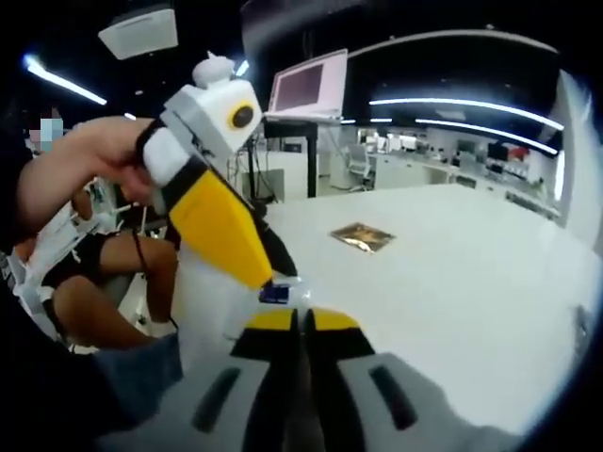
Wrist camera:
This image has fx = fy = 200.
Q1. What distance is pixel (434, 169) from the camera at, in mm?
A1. Close to 2272 millimetres.

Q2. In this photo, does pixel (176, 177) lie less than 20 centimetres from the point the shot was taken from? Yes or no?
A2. Yes.

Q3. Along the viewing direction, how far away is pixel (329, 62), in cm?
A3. Maybe 46.4 centimetres.

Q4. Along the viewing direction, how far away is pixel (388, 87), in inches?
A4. Somewhere near 143.6 inches.

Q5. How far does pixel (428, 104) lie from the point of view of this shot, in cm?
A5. It's about 359.0 centimetres away.

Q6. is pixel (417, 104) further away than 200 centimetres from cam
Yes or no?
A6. Yes.

